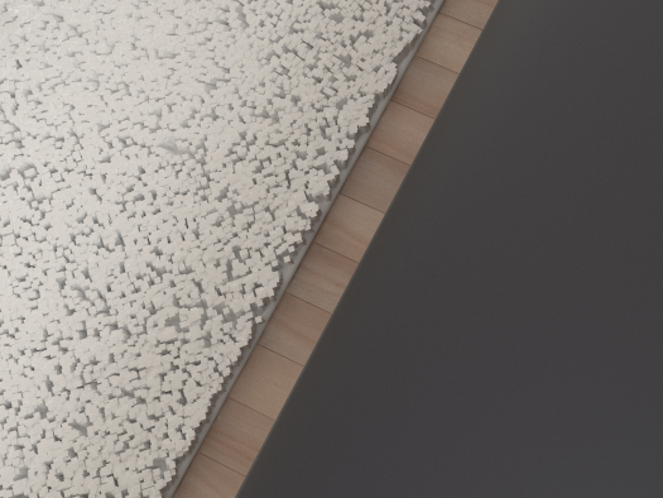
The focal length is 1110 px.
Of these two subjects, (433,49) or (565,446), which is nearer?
(565,446)

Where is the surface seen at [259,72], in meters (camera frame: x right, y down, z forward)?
(-0.11, -0.27, 1.73)

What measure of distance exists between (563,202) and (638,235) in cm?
8

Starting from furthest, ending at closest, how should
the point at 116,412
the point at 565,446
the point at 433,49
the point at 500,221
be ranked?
the point at 433,49 → the point at 116,412 → the point at 500,221 → the point at 565,446

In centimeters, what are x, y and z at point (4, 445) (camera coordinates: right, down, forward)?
(-45, 27, 160)

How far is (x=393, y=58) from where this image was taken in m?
1.71

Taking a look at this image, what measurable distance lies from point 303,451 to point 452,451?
146mm

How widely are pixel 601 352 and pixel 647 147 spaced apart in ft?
0.74

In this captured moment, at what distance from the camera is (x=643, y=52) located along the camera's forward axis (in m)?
1.17

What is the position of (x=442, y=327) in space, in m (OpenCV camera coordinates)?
(0.11, 0.08, 1.11)

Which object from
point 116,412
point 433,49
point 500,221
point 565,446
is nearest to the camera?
point 565,446

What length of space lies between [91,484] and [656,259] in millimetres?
858

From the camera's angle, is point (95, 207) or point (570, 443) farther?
point (95, 207)

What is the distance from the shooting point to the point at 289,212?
165cm

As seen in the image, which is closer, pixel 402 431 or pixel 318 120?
pixel 402 431

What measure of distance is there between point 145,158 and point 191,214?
118 mm

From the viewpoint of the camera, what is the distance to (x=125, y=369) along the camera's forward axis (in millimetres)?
1612

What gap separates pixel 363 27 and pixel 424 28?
0.10m

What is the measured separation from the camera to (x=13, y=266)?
1.68 meters

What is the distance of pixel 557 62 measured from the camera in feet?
3.89

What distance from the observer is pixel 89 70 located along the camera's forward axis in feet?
5.83

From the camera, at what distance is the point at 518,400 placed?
3.54 ft

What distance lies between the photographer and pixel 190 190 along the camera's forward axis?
5.52 feet
